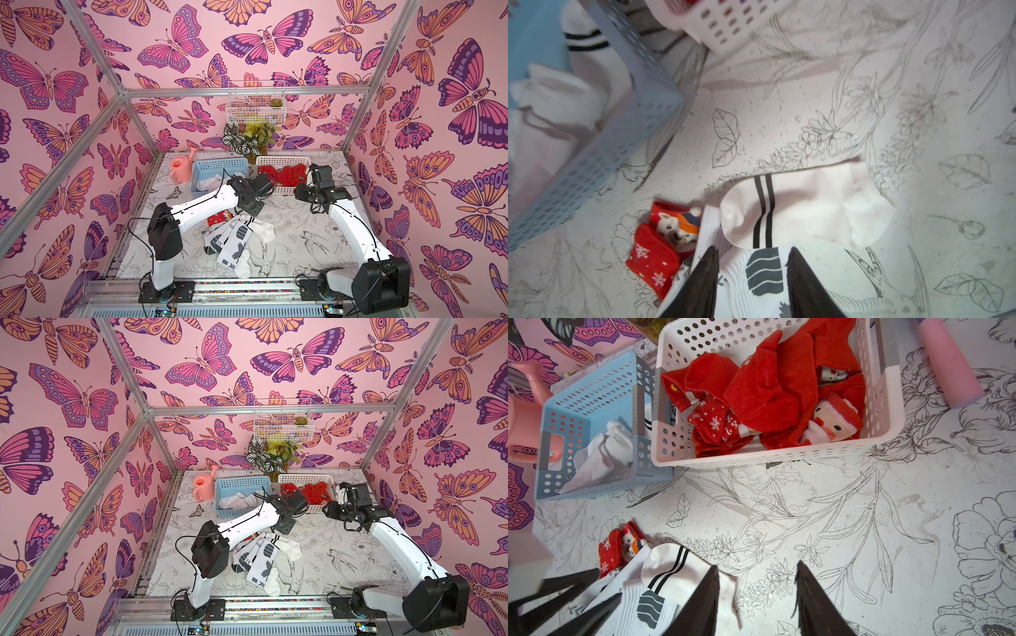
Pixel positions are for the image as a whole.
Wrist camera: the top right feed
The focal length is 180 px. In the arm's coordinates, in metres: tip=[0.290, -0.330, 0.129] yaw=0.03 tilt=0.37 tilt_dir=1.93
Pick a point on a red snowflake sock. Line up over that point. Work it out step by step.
Red snowflake sock: pixel (652, 261)
Going straight down, the gripper lands at: (765, 189)
Gap right in the image ≈ -0.136 m
Gap up in the image ≈ -0.085 m
Image right, in the arm's axes = (cos(yaw), sin(yaw)) = (cos(0.03), sin(0.03)) = (1.000, 0.030)
Image up, in the arm's axes = (-sin(yaw), cos(yaw)) = (-0.030, 1.000)
Move = gap right × image right + gap up × image up = -0.136 × (1.000, 0.030) + (-0.085) × (-0.030, 1.000) = (-0.133, -0.089) m
Goal = tip + move = (0.290, -0.330) + (-0.133, -0.089) = (0.157, -0.419) m
Length of the move = √((-0.133)² + (-0.089)²) = 0.160 m
Lined up to begin with (within 0.02 m)? 0.160 ≥ 0.02, so no
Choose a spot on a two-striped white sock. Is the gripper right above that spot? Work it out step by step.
Two-striped white sock: pixel (810, 209)
Going straight down, the gripper lands at: (765, 189)
Gap right in the image ≈ 0.052 m
Gap up in the image ≈ -0.022 m
Image right, in the arm's axes = (cos(yaw), sin(yaw)) = (cos(0.03), sin(0.03)) = (1.000, 0.030)
Image up, in the arm's axes = (-sin(yaw), cos(yaw)) = (-0.030, 1.000)
Move = gap right × image right + gap up × image up = 0.052 × (1.000, 0.030) + (-0.022) × (-0.030, 1.000) = (0.053, -0.020) m
Goal = tip + move = (0.290, -0.330) + (0.053, -0.020) = (0.343, -0.350) m
Length of the move = √(0.053² + (-0.020)²) = 0.057 m
Lined up (within 0.02 m)? 0.057 ≥ 0.02, so no
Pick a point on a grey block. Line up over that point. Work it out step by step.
Grey block: pixel (763, 275)
Going straight down, the gripper lands at: (765, 189)
Gap right in the image ≈ 0.000 m
Gap up in the image ≈ -0.087 m
Image right, in the arm's axes = (cos(yaw), sin(yaw)) = (cos(0.03), sin(0.03)) = (1.000, 0.030)
Image up, in the arm's axes = (-sin(yaw), cos(yaw)) = (-0.030, 1.000)
Move = gap right × image right + gap up × image up = 0.000 × (1.000, 0.030) + (-0.087) × (-0.030, 1.000) = (0.003, -0.087) m
Goal = tip + move = (0.290, -0.330) + (0.003, -0.087) = (0.293, -0.417) m
Length of the move = √(0.003² + (-0.087)²) = 0.087 m
Lined up to begin with (within 0.02 m)? 0.087 ≥ 0.02, so no
